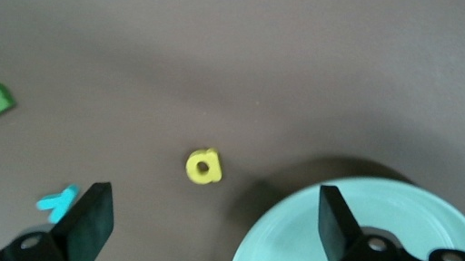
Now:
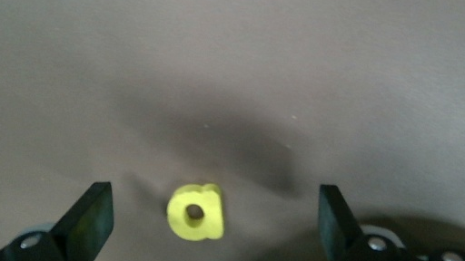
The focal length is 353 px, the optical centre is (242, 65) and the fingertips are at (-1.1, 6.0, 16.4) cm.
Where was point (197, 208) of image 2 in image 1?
[204, 164]
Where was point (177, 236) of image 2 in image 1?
[193, 182]
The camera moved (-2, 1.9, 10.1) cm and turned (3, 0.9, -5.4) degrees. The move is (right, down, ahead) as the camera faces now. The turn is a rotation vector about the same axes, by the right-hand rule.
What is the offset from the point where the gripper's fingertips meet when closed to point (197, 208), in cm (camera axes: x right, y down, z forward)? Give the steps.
Same point in image 1: (204, 164)
Lens distortion: small
Without the rotation = (204, 164) rotated by (-3, -0.9, 5.4) degrees = (188, 180)
Shift in y = 180 - 208 = -28 px
Pixels from centre = 180 - 65 = 115 px
Depth = (focal length × move down - pixels from centre × move ahead) / shift = (353 × 1.9 - 115 × 10.1) / (-28) = (670.7 - 1161.5) / (-28) = -490.8 / (-28) = 17.5 cm
Right of the camera = (x - centre x) × depth / focal length = (197 - 242) × 17.5 / 353 = -2.2 cm
Down from the camera = (y - centre y) × depth / focal length = (208 - 65) × 17.5 / 353 = 7.1 cm
From the fingertips = (right, down, depth) - fingertips = (-2.2, 7.1, 17.5) - (-1.1, 6.0, 16.4) = (-1.1, 1.1, 1.1) cm
Would the fingertips close on that exact spot? maybe
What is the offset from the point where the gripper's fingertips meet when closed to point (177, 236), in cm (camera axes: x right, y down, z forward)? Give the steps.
Same point in image 1: (193, 182)
Lens distortion: small
Without the rotation = (193, 182) rotated by (-3, -0.9, 5.4) degrees = (174, 198)
Shift in y = 198 - 236 = -38 px
Pixels from centre = 198 - 65 = 133 px
Depth = (focal length × move down - pixels from centre × move ahead) / shift = (353 × 1.9 - 133 × 10.1) / (-38) = (670.7 - 1343.3) / (-38) = -672.6 / (-38) = 17.7 cm
Right of the camera = (x - centre x) × depth / focal length = (177 - 242) × 17.7 / 353 = -3.3 cm
Down from the camera = (y - centre y) × depth / focal length = (236 - 65) × 17.7 / 353 = 8.6 cm
From the fingertips = (right, down, depth) - fingertips = (-3.3, 8.6, 17.7) - (-1.1, 6.0, 16.4) = (-2.2, 2.6, 1.3) cm
Would the fingertips close on that exact spot? no
